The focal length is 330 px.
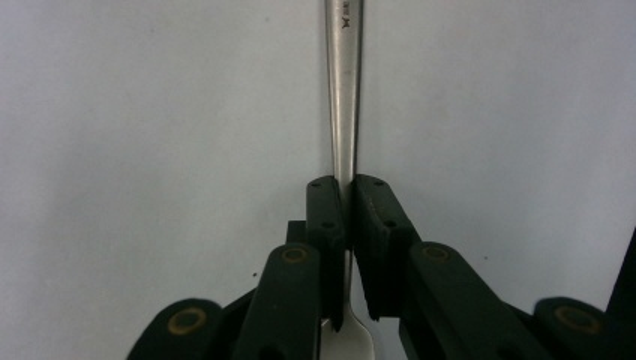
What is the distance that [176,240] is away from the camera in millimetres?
109

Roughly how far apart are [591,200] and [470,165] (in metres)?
0.044

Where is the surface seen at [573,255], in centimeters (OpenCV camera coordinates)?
(8.9, 2.6, 11.2)

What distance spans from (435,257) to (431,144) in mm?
54

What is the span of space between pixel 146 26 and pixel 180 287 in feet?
0.288

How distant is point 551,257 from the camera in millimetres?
112

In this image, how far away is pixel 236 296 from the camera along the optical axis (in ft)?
0.363

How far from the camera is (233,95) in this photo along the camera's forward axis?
0.108m

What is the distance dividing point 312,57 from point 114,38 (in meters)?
0.065

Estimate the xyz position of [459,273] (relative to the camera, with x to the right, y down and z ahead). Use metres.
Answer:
(0.026, 0.017, 0.060)

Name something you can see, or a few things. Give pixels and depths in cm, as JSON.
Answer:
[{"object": "slim silver metal utensil", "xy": [344, 90], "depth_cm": 9.9}]

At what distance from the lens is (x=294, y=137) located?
0.356 feet

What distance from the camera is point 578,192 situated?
0.111m

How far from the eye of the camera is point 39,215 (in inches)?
4.27

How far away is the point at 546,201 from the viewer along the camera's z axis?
111 mm
